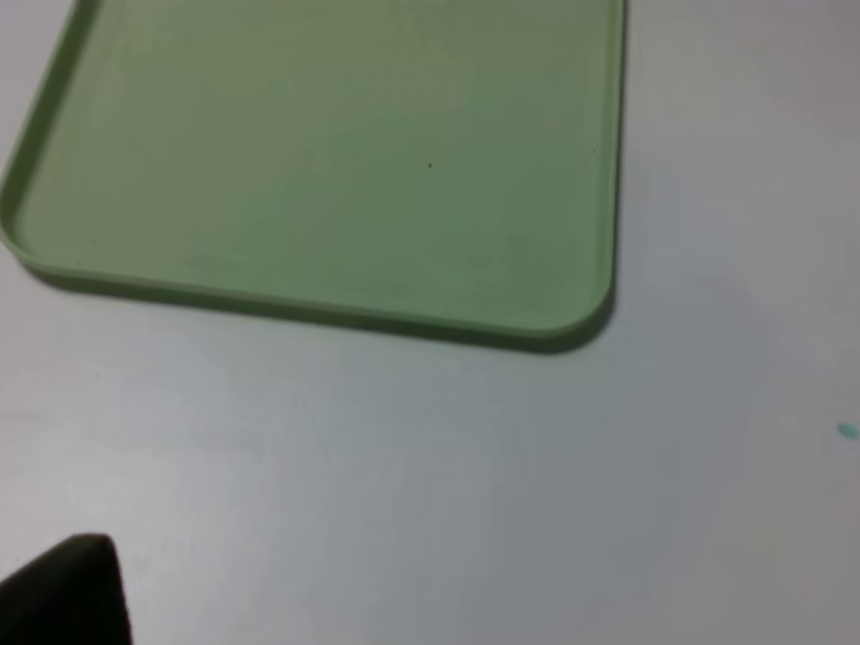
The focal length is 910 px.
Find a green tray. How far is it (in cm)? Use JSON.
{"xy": [397, 164], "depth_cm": 39.4}
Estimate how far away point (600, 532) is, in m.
0.330
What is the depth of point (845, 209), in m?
0.403
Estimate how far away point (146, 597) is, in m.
0.102
